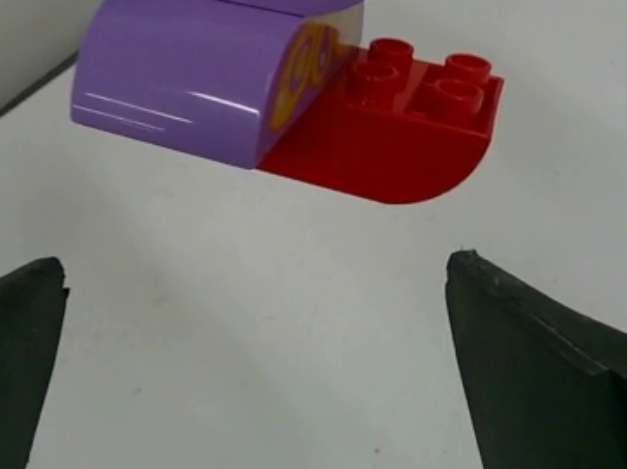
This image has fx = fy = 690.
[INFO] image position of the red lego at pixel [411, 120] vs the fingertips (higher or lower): higher
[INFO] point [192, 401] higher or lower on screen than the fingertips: lower
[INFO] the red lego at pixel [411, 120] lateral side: right
